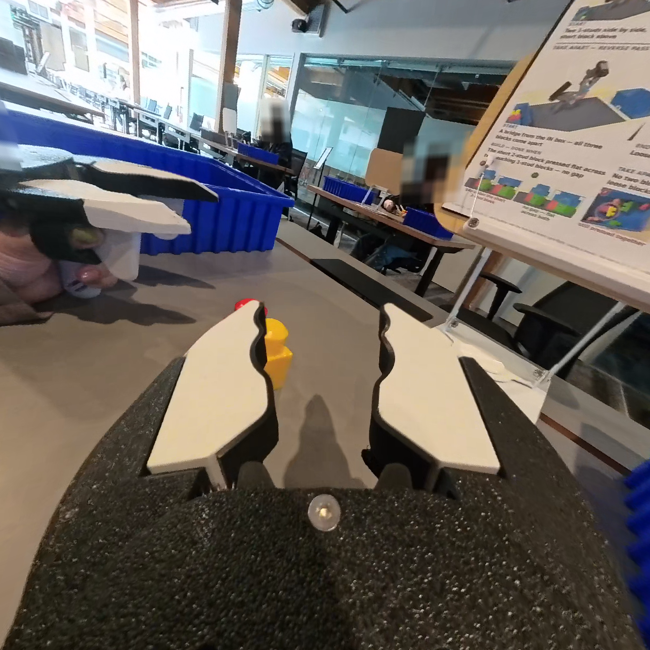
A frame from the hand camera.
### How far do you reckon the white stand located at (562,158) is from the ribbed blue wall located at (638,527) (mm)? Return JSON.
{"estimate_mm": 357}

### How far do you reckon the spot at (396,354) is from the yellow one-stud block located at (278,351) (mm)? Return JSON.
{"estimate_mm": 134}

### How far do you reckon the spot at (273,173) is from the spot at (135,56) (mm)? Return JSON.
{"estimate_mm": 4481}

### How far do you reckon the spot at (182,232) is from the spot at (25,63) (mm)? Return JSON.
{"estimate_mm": 4728}

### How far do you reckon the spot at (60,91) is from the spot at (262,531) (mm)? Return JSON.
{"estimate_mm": 3887}

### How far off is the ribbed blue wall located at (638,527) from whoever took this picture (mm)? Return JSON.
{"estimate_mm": 216}

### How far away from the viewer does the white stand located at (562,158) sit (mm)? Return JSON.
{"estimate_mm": 304}

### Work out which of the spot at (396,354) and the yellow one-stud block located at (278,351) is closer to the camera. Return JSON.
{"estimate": "spot at (396,354)"}

